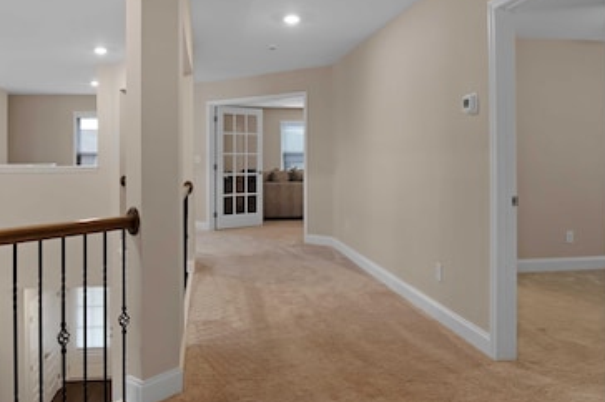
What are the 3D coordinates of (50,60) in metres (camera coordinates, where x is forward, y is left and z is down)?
(6.05, 3.18, -1.77)

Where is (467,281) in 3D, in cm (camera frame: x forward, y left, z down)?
(347, -103, 49)

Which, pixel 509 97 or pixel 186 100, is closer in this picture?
pixel 509 97

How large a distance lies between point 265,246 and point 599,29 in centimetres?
440

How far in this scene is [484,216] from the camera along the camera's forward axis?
3.24 m

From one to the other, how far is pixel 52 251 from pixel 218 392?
12.6ft

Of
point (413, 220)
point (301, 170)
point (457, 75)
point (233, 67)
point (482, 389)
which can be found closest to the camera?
point (482, 389)

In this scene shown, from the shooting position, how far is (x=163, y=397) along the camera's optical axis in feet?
8.39

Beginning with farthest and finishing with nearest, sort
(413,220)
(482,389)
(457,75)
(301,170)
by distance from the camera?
(301,170) > (413,220) > (457,75) > (482,389)

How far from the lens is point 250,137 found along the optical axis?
8864 millimetres

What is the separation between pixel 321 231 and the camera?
7071mm

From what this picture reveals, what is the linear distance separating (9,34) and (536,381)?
5.09 m

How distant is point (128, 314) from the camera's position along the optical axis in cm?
253

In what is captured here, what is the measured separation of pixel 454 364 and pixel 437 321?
2.51ft

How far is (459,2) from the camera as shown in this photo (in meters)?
3.40

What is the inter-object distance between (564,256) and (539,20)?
8.01 ft

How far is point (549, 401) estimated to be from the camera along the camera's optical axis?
271 centimetres

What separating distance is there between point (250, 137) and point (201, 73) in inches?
74.0

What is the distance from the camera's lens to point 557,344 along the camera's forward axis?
3.48 metres

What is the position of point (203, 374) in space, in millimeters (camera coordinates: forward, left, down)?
(2879, 549, 932)

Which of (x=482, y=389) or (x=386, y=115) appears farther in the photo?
(x=386, y=115)

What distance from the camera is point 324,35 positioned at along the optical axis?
16.7 ft

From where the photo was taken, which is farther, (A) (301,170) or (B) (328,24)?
(A) (301,170)
